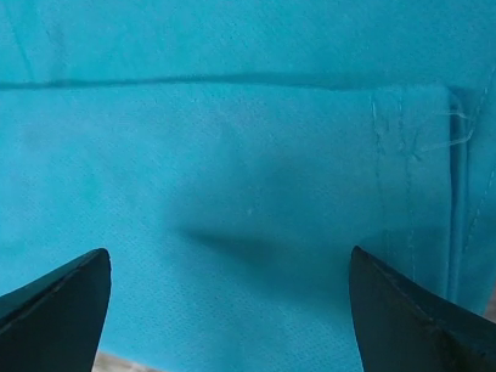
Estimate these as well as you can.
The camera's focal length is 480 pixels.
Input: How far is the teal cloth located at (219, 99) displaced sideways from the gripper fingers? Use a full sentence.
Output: In the left-right direction, the teal cloth is displaced from the claw by 0.3 centimeters left.
